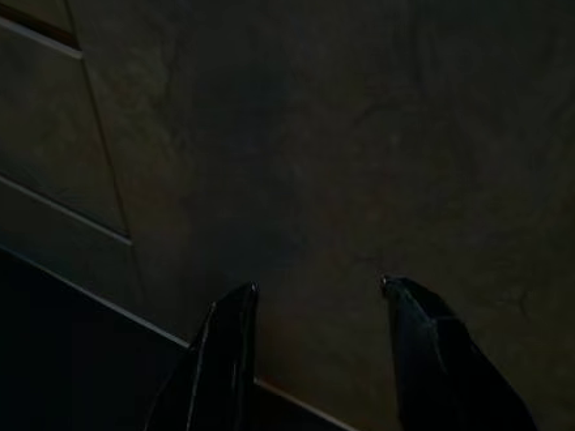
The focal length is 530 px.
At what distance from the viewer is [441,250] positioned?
0.337 meters

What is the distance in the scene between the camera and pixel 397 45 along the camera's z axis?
24.8 cm

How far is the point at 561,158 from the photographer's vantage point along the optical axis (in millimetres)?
254

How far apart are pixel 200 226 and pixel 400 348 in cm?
36.8

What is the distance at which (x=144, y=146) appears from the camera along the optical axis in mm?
408

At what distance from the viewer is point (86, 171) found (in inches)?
19.04

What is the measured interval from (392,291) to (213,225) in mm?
347

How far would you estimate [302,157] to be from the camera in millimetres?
334

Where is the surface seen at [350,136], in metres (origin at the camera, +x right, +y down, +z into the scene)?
(0.036, -0.046, 0.303)

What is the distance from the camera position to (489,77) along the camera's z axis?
0.239 meters

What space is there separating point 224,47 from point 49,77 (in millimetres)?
181

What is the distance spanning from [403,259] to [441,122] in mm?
120

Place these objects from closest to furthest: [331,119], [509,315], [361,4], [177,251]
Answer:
[361,4] → [331,119] → [509,315] → [177,251]

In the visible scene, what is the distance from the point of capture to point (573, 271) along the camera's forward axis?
0.303 meters

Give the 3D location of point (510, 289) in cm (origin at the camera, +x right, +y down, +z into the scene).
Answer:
(14.2, 4.7, 33.6)

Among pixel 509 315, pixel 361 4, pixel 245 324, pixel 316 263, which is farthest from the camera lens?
pixel 316 263

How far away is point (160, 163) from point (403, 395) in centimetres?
34.9

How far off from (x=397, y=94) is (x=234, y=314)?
0.204 metres

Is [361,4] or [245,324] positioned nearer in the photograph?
[245,324]

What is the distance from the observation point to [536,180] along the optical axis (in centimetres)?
26.9

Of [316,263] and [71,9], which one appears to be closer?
[71,9]

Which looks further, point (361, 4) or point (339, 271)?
point (339, 271)

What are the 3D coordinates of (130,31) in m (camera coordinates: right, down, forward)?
(-0.098, -0.115, 0.328)
